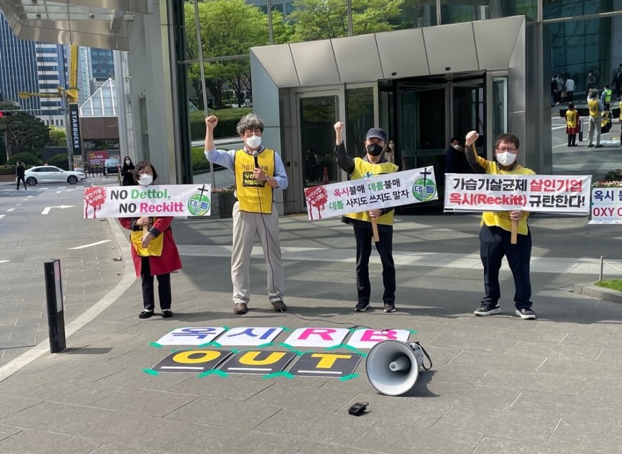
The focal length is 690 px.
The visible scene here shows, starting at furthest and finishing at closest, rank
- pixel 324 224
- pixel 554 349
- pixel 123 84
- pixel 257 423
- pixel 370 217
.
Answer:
pixel 123 84 > pixel 324 224 > pixel 370 217 > pixel 554 349 > pixel 257 423

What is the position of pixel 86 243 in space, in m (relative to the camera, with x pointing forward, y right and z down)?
(16.55, -5.38, 0.39)

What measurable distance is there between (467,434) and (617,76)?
13.6 m

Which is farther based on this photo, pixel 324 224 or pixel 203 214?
pixel 324 224

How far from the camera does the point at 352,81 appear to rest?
57.5 ft

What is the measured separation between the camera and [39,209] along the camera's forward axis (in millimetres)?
28531

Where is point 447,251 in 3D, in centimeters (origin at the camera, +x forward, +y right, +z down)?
(1169, 231, 41)

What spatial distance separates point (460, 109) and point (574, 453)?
14633 mm

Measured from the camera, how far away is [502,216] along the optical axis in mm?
7043

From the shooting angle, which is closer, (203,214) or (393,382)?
(393,382)

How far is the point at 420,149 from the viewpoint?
18172 mm

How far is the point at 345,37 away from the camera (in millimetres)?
17250

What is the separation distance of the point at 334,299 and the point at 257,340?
78.2 inches

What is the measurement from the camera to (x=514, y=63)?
15.5m

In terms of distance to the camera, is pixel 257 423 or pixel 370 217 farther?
pixel 370 217

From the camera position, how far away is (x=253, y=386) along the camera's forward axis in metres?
5.29

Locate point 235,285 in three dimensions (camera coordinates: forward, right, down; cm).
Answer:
(791, -87, 67)

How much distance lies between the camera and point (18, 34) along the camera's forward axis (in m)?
26.0

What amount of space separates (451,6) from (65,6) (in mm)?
14160

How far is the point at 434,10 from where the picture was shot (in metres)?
16.3

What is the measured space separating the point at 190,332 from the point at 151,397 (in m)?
1.84

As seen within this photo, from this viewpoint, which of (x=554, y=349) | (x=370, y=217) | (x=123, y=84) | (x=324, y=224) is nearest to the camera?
(x=554, y=349)

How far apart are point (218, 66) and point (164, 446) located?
1623 cm
